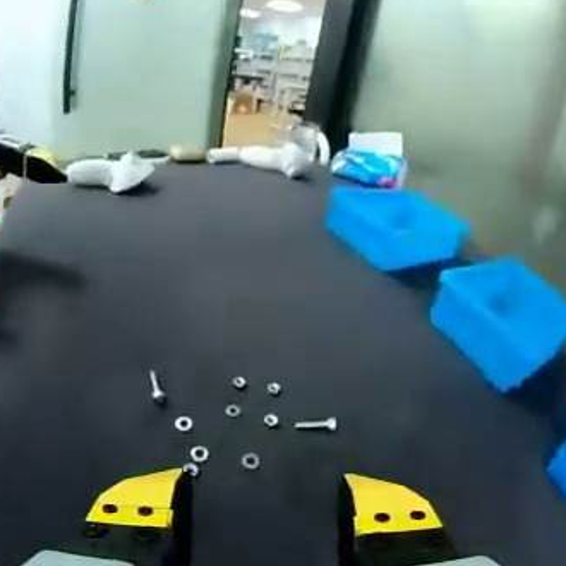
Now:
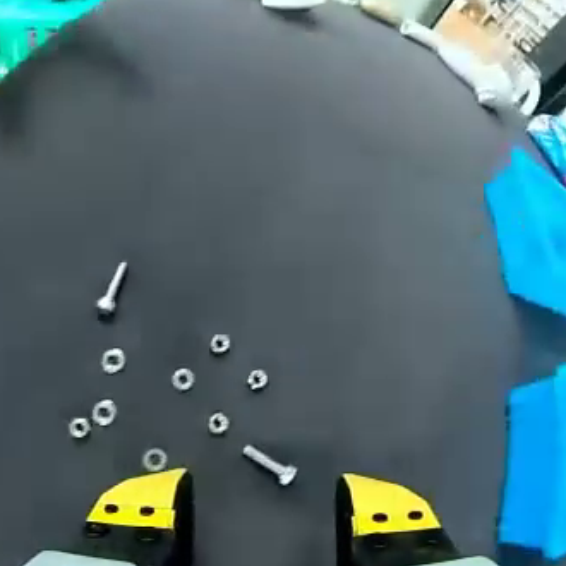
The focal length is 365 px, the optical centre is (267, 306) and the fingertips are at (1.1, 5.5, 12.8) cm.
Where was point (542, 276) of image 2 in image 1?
[399, 249]
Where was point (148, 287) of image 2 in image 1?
[178, 373]
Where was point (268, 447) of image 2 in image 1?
[309, 418]
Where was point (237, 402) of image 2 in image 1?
[273, 404]
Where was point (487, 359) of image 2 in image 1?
[400, 313]
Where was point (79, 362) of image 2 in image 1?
[162, 437]
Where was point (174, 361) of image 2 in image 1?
[221, 403]
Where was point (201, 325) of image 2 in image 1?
[223, 376]
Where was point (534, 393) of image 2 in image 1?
[442, 304]
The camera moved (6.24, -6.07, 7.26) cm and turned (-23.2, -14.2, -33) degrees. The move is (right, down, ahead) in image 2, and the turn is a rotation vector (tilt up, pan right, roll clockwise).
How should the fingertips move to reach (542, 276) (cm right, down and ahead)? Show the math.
Match in image 1: (399, 249)
Lens distortion: too large to triangulate
Depth by eye ≈ 21.8 cm
Right of the camera ≈ 20.8 cm
Down from the camera ≈ -2.2 cm
From the fingertips = (right, down, depth) − fingertips = (20.8, -2.2, 21.8) − (1.1, 5.5, 12.8) = (19.7, -7.7, 9.0) cm
Between the fingers? no
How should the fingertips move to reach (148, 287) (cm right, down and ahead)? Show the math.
Match in image 1: (178, 373)
Lens distortion: small
Without the rotation = (178, 373) rotated by (23.2, 14.2, 33) degrees = (286, 197)
Parallax in x = 286 − 148 = 138 px
Pixels from centre = 286 − 267 = 19 px
Depth = (focal length × move right − pixels from centre × move ahead) ÷ parallax = (365 × 6.24 − 19 × 7.26) ÷ 138 = (2277.6 − 137.94) ÷ 138 = 2139.66 ÷ 138 = 15.5 cm
Right of the camera ≈ -5.3 cm
Down from the camera ≈ -0.8 cm
From the fingertips = (right, down, depth) − fingertips = (-5.3, -0.8, 15.5) − (1.1, 5.5, 12.8) = (-6.4, -6.3, 2.7) cm
Between the fingers? no
